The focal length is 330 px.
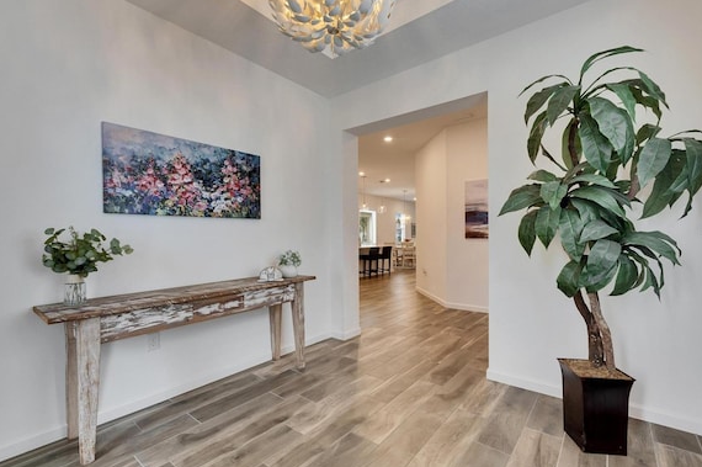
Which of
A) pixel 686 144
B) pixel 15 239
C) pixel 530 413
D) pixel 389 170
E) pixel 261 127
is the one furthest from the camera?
pixel 389 170

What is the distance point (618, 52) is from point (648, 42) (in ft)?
3.04

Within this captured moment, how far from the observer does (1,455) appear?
5.70 feet

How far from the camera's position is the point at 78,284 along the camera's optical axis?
1.87 meters

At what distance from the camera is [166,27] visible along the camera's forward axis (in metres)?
2.43

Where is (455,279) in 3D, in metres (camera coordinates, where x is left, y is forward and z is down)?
(-1.65, 5.19, 0.73)

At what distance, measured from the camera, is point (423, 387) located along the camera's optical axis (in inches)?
99.0

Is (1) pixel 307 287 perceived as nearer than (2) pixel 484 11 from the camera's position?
No

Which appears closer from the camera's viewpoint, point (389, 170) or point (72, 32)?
point (72, 32)

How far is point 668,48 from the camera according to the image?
6.56 ft

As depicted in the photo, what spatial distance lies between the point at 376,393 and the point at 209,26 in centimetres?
305

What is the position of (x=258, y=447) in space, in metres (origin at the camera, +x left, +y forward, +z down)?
(0.52, 1.82, 1.20)

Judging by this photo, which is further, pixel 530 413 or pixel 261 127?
pixel 261 127

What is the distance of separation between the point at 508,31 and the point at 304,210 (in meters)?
2.38

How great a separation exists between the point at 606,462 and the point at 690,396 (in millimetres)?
776

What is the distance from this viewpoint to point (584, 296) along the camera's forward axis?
7.55 feet

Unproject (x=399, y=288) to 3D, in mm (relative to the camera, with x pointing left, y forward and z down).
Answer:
(-1066, 7190, 1222)

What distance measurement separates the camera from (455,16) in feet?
7.81

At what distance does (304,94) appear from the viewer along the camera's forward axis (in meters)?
3.52

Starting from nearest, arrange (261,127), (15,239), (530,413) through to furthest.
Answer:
(15,239) < (530,413) < (261,127)

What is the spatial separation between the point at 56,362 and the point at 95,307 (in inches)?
19.7

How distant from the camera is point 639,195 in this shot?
206 cm

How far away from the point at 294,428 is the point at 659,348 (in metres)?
2.31
